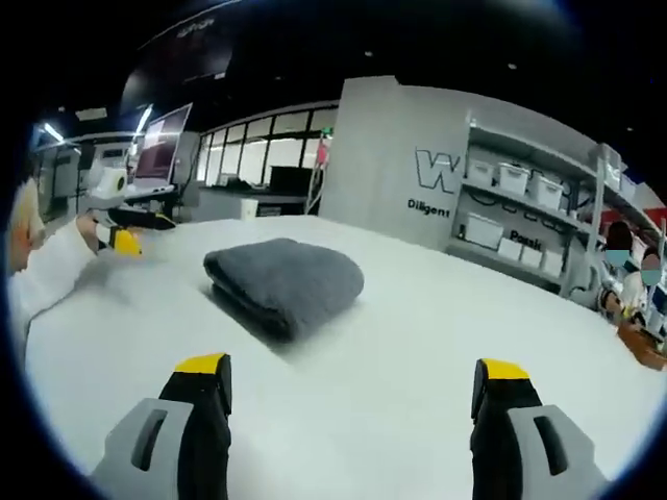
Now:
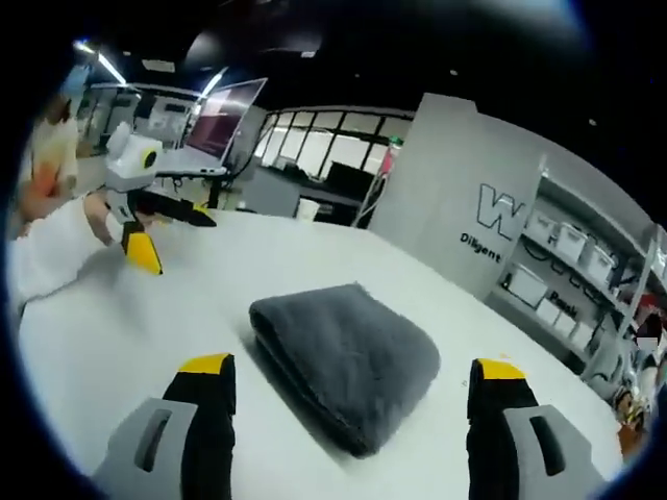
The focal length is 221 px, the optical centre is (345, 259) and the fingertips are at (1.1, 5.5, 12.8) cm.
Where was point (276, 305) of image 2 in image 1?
[222, 253]
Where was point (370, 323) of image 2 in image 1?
[298, 255]
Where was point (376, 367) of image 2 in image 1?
[306, 280]
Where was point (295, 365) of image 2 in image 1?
[238, 285]
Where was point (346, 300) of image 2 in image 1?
[277, 246]
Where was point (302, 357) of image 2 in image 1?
[244, 281]
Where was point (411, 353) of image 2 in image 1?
[335, 269]
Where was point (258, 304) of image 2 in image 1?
[208, 255]
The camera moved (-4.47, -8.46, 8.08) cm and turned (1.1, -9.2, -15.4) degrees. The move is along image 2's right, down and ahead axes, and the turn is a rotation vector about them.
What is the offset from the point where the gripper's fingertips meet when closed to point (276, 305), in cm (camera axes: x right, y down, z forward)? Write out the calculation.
Match in image 1: (222, 253)
Lens distortion: too large to triangulate
Depth: about 21.0 cm
Right of the camera: about -6.9 cm
Down from the camera: about 4.6 cm
Offset = (right, down, depth) - fingertips = (-6.9, 4.6, 21.0) - (1.1, 5.5, 12.8) = (-8.0, -0.9, 8.2) cm
Would the fingertips close on that exact spot? no
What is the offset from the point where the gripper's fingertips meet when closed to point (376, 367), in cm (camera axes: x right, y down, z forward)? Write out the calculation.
Match in image 1: (306, 280)
Lens distortion: too large to triangulate
Depth: about 18.7 cm
Right of the camera: about 2.9 cm
Down from the camera: about 10.1 cm
Offset = (right, down, depth) - fingertips = (2.9, 10.1, 18.7) - (1.1, 5.5, 12.8) = (1.8, 4.6, 5.9) cm
Would the fingertips close on that exact spot? no
